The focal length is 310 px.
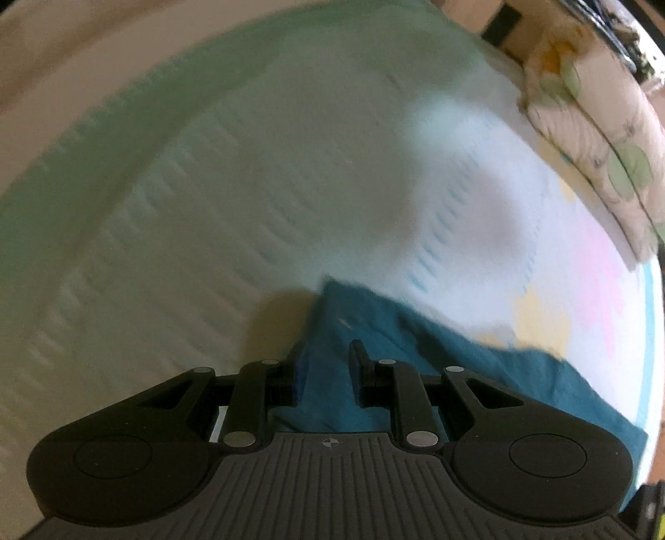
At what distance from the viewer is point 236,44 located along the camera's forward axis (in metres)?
0.339

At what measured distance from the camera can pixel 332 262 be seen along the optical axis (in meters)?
0.302

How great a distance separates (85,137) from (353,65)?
0.407 meters

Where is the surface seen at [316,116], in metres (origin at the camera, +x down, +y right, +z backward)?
(-0.212, -0.022, -0.355)

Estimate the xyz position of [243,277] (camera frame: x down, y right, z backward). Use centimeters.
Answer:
(-0.6, -8.2, -27.2)

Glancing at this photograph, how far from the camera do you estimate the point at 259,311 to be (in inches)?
10.53

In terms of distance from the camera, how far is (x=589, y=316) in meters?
0.418

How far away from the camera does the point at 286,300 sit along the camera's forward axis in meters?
0.278

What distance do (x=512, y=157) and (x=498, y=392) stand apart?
545mm

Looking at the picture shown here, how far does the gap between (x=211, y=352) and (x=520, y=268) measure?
402mm

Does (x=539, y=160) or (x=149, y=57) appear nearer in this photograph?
(x=149, y=57)

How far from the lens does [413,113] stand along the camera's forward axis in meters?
0.416

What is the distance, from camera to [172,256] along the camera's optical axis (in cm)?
25.8

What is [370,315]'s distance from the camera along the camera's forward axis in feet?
0.937

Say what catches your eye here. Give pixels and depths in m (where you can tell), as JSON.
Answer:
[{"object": "pale bed sheet", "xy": [249, 207], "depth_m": 0.293}, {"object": "floral pillow", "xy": [602, 165]}]

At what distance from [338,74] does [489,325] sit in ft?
1.355

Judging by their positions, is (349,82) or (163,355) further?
(349,82)

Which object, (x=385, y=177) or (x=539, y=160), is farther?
(x=539, y=160)
